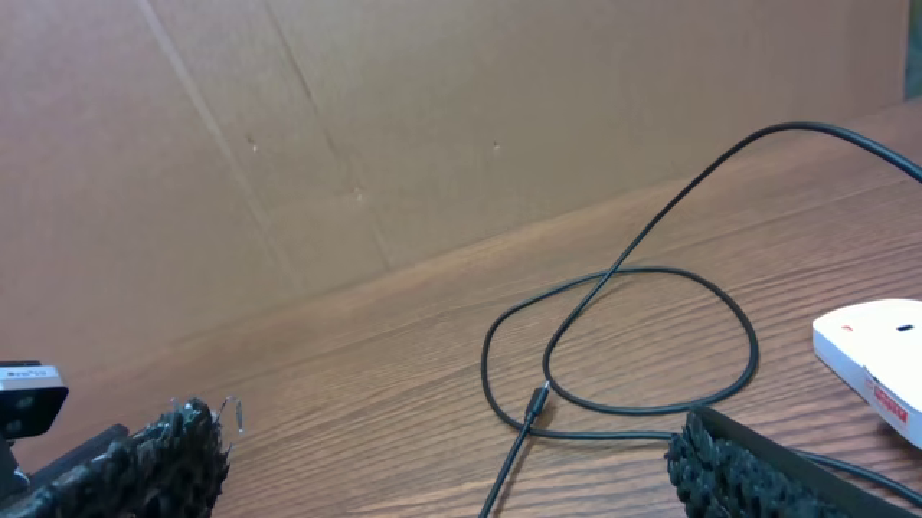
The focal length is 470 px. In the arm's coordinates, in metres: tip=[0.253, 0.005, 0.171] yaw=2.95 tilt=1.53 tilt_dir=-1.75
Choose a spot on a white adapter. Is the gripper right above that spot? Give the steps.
White adapter: at (869, 333)
Spot straight below the gripper: below the image
Gap right in the image ≈ 0.192 m
Gap up in the image ≈ 0.152 m
Image right, in the arm's axes = (cos(yaw), sin(yaw)) = (cos(2.95), sin(2.95)) = (-0.982, 0.190)
Image up, in the arm's axes = (-sin(yaw), cos(yaw)) = (-0.190, -0.982)
Move = gap right × image right + gap up × image up = 0.192 × (-0.982, 0.190) + 0.152 × (-0.190, -0.982) = (-0.217, -0.113) m
Goal = tip + move = (0.253, 0.005) + (-0.217, -0.113) = (0.036, -0.108) m
Distance to move = √((-0.217)² + (-0.113)²) = 0.245 m
Lined up (within 0.02 m)? 0.245 ≥ 0.02, so no
